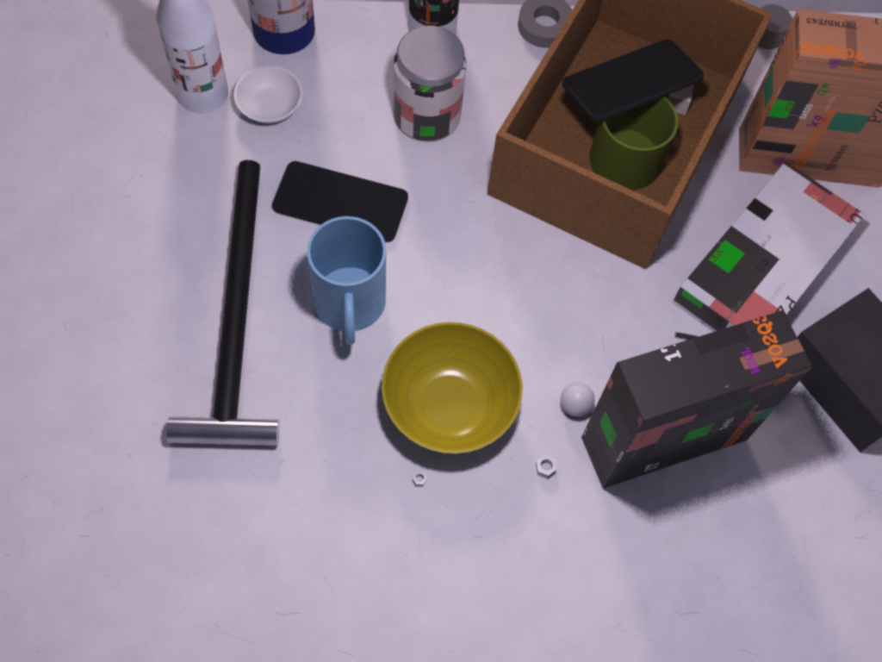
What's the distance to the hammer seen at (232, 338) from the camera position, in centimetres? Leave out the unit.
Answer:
117.6
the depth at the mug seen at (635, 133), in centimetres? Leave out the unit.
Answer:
133.0
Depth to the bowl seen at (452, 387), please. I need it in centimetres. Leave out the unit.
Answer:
118.8
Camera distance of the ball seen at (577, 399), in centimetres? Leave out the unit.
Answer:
115.6
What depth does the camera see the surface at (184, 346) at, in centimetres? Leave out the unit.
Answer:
119.8
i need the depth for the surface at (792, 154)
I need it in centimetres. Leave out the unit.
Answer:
128.1
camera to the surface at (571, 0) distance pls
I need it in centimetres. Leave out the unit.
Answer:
224.9
